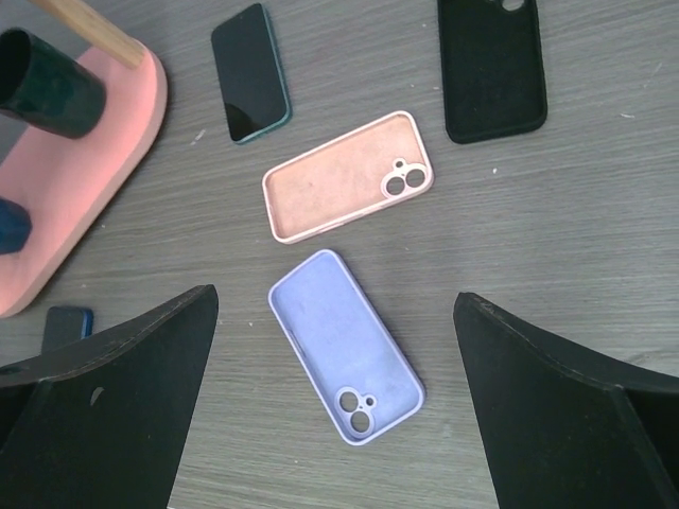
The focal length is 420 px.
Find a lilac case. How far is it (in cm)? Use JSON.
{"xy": [364, 381], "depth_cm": 33.3}
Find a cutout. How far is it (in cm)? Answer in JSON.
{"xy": [359, 419], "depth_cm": 33.0}
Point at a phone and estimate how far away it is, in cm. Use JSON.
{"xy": [258, 108], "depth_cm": 41.6}
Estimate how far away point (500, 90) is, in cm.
32.6
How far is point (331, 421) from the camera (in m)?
0.341
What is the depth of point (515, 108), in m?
0.319
